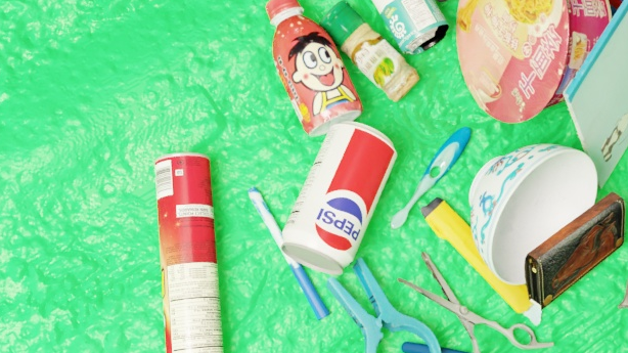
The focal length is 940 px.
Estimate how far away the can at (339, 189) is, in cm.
88.0
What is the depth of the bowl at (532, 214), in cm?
91.0
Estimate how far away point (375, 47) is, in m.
0.919
